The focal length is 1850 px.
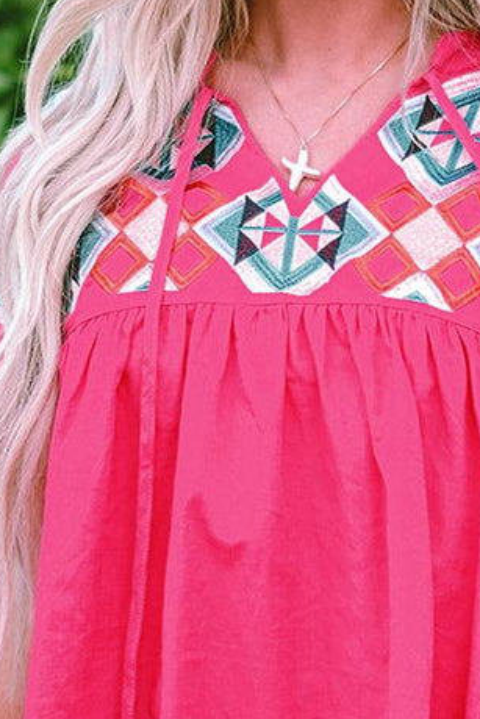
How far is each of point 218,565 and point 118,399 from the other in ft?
0.62

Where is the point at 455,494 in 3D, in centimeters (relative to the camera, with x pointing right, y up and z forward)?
(19, -12, 167)

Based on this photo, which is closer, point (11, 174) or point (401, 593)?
point (401, 593)

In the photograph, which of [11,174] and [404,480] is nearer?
[404,480]

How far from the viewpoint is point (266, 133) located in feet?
6.09

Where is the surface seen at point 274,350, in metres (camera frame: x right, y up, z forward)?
(0.03, 0.01, 1.68)

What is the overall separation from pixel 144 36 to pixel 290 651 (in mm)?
656

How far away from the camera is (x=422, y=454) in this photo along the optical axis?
65.3 inches

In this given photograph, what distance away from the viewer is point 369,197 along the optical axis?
1734 mm

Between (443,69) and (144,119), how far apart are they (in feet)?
0.99

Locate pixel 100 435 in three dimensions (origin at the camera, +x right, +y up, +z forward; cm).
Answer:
(-13, -7, 174)

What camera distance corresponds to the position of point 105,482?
174 cm

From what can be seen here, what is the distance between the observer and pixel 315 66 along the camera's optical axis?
1901 millimetres

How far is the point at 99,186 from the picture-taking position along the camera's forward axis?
6.00 feet

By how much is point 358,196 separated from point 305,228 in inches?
2.3

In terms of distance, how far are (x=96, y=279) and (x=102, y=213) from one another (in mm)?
78

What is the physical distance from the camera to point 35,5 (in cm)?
296

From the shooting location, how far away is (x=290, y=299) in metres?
1.70

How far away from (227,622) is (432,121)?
0.52m

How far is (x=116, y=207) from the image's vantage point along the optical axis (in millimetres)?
1843
